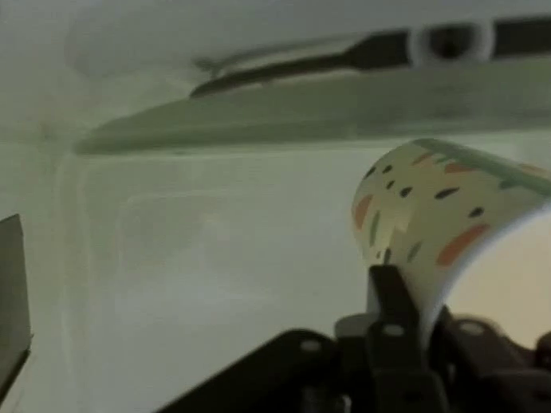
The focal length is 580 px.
### Quick check: how far is the surface at column 391, row 249 from the surface at column 379, row 342 (cm)?
5.2 centimetres

### How distant is the surface at column 509, row 387 from the surface at column 296, row 330 (cm)?
4.3 centimetres

### What distance separates the surface at column 391, row 249 from the camera (cm)?
16.5 centimetres

### How far off is the surface at column 296, row 330 from whoever took this picture (cm)?
12.0 centimetres

### Please report the distance between the lens and the surface at column 509, row 387. Report lengths in cm.
9.4 centimetres

### Please compute the straight-line distance between the surface at column 533, row 379 and the surface at column 442, row 330. Report lengths in cm.
2.7 centimetres

